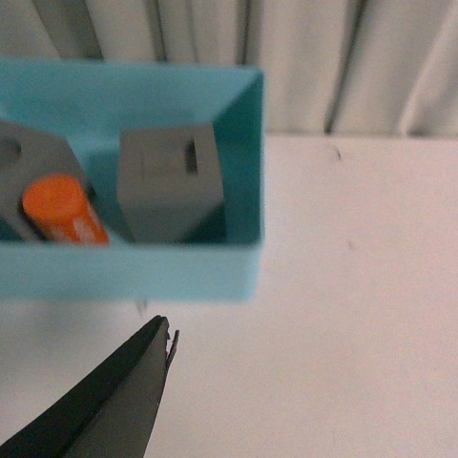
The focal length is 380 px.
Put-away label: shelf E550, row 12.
Euclidean distance, fingertips → the cylinder @ 61,213 in inches? No need to be exact. Answer in a sentence.
Answer:
The fingertips are 11 inches from the cylinder @ 61,213.
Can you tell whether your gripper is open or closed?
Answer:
No, too little of the gripper is in view to tell for sure.
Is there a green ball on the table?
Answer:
No, there is no green ball on the table.
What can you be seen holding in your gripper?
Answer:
Nothing that can be seen
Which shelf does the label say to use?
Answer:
Shelf E550
